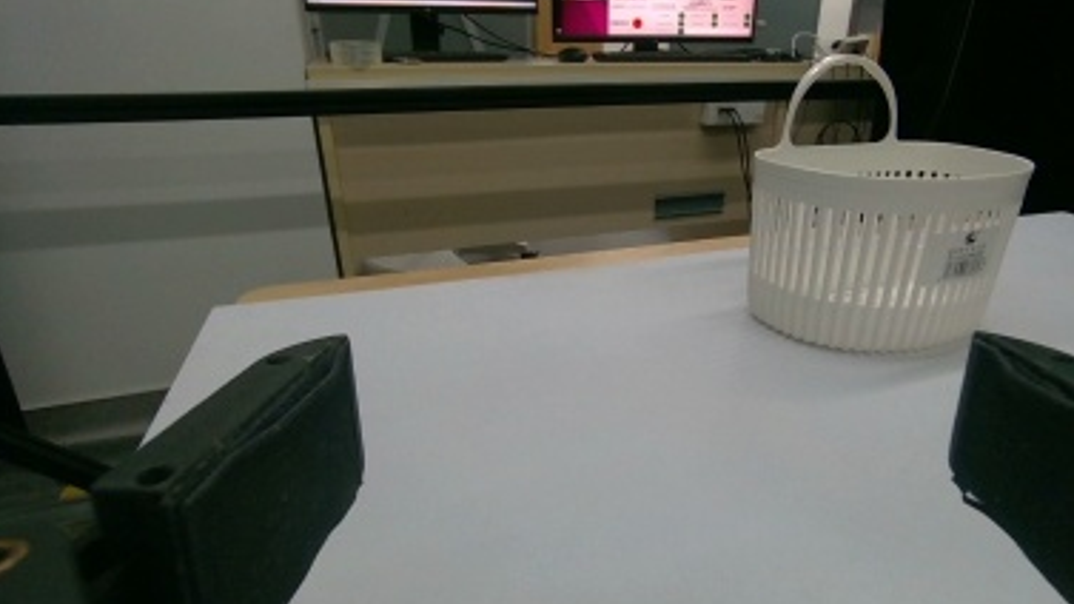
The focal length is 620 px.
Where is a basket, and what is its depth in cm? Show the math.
Position in the image: (884, 240)
Edges: (752, 172), (1004, 255)
Size in the image = sqrt((1004 - 752)^2 + (255 - 172)^2) = 265 px
Actual size: about 14.6 cm
Depth = focal length * actual size / size in the image = 620 * 14.6 / 265 = 34.2 cm
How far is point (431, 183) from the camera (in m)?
1.423
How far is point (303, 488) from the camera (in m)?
0.074
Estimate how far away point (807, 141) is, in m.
1.664
